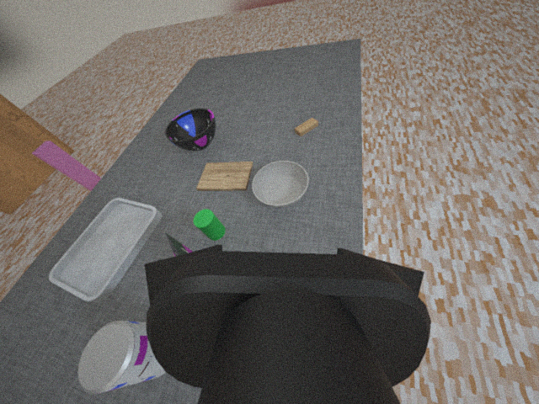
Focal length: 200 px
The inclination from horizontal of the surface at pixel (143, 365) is 90°.
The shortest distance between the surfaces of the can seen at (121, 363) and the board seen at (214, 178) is 29 centimetres.
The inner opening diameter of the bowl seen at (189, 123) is 14 centimetres.
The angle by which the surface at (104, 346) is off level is 0°.
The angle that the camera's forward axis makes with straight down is 35°.
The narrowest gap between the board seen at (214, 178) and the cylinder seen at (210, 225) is 9 centimetres.
